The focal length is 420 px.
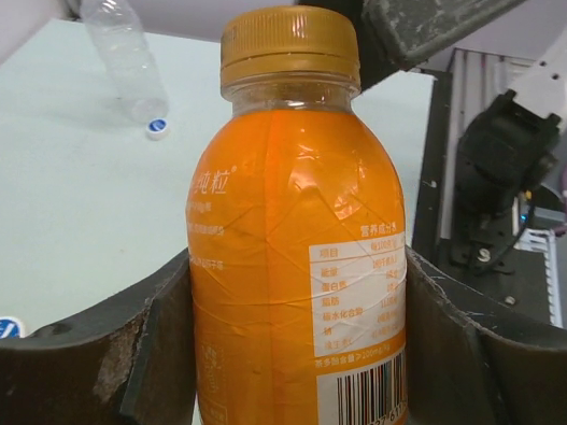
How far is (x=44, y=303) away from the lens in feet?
1.53

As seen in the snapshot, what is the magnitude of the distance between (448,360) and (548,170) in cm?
36.8

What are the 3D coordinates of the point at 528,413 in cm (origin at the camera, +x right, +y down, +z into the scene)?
(3.5, 2.9, 5.9)

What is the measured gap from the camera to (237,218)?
0.10 meters

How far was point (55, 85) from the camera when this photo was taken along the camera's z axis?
2.230ft

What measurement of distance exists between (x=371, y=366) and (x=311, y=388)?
16mm

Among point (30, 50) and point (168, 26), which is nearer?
point (30, 50)

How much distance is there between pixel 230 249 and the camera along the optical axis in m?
0.10

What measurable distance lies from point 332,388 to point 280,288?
0.03 meters

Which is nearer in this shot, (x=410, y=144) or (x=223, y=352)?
(x=223, y=352)

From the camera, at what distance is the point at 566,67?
360 millimetres

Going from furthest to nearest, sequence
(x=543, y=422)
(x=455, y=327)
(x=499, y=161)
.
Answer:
1. (x=499, y=161)
2. (x=455, y=327)
3. (x=543, y=422)

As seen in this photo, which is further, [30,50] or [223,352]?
[30,50]

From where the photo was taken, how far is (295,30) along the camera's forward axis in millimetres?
103

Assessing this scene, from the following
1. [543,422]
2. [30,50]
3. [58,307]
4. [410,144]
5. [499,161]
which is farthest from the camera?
[30,50]

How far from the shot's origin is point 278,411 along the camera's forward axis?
0.327 feet

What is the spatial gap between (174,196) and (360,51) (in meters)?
0.42

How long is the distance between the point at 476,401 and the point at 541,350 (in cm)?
2.6

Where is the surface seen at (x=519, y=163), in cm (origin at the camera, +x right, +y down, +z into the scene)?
(22.2, -4.7, 38.1)

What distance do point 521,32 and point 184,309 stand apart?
0.72 meters

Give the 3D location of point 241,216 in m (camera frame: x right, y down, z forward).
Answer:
(-0.010, 0.001, 0.098)

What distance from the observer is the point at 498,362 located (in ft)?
0.22

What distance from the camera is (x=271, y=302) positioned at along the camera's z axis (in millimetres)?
97
